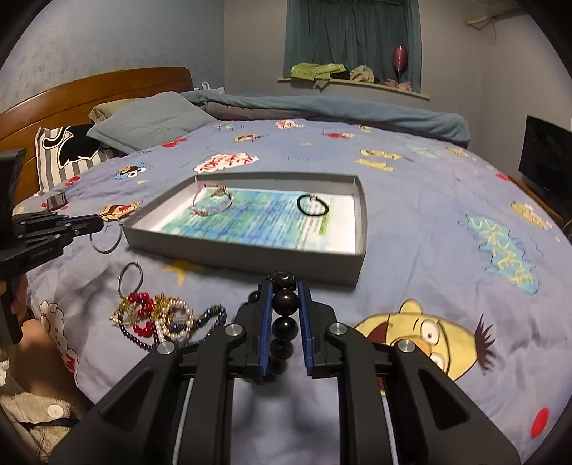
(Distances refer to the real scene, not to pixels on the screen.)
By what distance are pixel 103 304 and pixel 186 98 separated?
5.002ft

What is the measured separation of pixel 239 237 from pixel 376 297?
16.6 cm

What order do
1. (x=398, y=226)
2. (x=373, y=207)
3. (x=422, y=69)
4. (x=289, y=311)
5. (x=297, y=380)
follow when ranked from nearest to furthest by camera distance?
(x=289, y=311), (x=297, y=380), (x=398, y=226), (x=373, y=207), (x=422, y=69)

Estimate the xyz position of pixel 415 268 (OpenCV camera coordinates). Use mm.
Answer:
(134, 34, 191)

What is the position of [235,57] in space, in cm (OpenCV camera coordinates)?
(-54.5, -201.3, 185.3)

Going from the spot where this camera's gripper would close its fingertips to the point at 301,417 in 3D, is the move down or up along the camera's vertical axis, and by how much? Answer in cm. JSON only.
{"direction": "down", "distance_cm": 9.5}

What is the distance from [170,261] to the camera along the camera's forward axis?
23.0 centimetres

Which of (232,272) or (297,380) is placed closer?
(297,380)

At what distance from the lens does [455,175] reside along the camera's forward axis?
0.443 m

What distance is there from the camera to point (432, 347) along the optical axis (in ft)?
0.435

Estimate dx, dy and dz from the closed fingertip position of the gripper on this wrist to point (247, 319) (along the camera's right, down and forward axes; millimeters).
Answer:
(-15, -2, -45)

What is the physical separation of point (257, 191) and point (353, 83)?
2169 millimetres

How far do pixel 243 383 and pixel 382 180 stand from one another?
402 millimetres

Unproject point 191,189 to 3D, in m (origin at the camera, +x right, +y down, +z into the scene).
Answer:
(-0.169, -0.085, 0.378)

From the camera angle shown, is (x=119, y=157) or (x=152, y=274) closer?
(x=152, y=274)

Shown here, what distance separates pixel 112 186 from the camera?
46.2 cm

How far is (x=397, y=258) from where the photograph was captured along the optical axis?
0.208m

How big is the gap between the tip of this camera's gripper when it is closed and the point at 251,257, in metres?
0.070

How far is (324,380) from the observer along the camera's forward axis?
13.8 centimetres

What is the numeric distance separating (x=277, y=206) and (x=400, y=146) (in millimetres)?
625

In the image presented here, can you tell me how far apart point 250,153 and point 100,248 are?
0.451 m

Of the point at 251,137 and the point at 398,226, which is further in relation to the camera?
the point at 251,137

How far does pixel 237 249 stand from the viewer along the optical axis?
0.620ft

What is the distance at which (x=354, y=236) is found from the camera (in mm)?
240

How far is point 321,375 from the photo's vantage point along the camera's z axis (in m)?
0.062

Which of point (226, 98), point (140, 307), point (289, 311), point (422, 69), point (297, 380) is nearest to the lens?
point (289, 311)

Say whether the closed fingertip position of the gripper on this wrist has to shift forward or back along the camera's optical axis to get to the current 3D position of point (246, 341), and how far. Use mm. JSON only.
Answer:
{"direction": "back", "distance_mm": 58}
